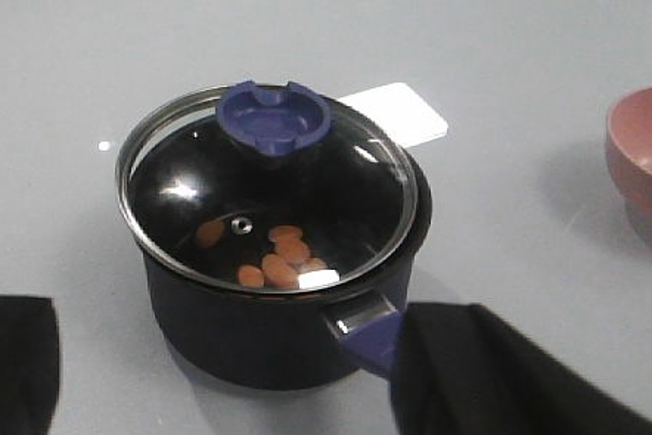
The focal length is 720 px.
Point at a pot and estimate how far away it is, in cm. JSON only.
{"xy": [273, 292], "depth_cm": 35.1}
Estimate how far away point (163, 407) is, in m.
0.41
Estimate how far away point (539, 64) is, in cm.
65.7
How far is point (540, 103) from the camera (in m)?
0.61
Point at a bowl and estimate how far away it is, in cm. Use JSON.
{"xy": [651, 123], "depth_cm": 51.7}
